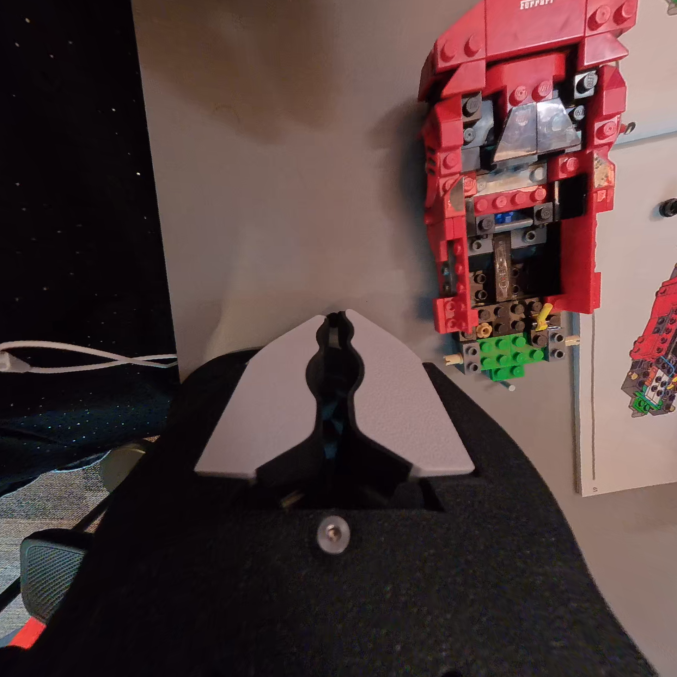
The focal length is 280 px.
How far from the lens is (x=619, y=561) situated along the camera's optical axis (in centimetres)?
17.8

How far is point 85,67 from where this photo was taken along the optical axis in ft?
0.394

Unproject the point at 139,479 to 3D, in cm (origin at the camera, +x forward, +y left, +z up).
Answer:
(6.2, 4.4, -3.1)

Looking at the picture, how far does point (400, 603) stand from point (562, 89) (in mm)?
161

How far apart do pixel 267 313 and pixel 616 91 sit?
0.521 feet

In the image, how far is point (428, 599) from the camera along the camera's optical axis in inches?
1.67

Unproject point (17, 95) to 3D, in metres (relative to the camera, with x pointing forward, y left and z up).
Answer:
(0.120, 0.136, 0.103)

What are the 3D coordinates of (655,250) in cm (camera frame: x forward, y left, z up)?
(13.6, -15.2, 4.2)

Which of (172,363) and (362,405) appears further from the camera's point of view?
(172,363)

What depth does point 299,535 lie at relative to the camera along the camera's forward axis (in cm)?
5.0

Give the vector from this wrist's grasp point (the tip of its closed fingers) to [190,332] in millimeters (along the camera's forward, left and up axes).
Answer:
(5, 76, -6)

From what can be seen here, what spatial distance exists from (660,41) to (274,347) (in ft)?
0.627

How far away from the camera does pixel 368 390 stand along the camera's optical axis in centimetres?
8.4

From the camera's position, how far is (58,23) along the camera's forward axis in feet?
0.381

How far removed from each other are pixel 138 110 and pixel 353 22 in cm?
10.1

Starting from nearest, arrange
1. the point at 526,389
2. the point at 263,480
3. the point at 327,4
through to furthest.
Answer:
1. the point at 263,480
2. the point at 327,4
3. the point at 526,389

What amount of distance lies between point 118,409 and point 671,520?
1.167ft

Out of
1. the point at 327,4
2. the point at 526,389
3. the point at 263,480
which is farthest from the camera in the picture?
the point at 526,389

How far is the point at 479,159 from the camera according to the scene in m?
0.108

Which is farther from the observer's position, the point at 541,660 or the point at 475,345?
the point at 475,345

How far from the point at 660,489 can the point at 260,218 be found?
270mm

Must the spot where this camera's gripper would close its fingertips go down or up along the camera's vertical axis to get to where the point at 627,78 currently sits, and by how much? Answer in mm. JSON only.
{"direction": "up", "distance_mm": 93}

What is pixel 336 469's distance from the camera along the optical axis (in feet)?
0.475

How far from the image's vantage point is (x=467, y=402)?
0.081m

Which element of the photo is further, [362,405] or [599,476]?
[599,476]

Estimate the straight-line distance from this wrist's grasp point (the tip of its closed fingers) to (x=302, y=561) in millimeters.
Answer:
108

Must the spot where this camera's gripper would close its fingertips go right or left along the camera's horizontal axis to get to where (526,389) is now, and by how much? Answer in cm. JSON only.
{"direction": "right", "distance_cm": 10.3}
